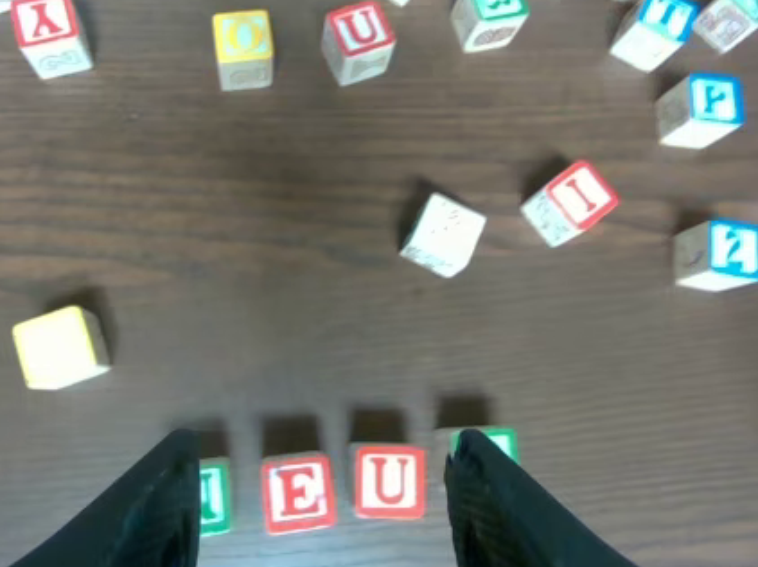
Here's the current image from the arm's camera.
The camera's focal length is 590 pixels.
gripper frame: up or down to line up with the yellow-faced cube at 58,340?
down
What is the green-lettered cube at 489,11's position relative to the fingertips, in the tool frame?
right by 9.6 cm, up by 5.2 cm, forward by 28.6 cm
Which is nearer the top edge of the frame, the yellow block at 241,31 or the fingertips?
the yellow block at 241,31
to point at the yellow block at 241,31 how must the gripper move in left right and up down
left by 4.1 cm, up by 4.4 cm
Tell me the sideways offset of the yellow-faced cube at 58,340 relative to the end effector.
left by 11.8 cm
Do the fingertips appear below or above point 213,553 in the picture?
above
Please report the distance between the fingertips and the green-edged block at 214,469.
about 17.9 cm
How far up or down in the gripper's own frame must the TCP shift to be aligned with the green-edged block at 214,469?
down by 12.5 cm
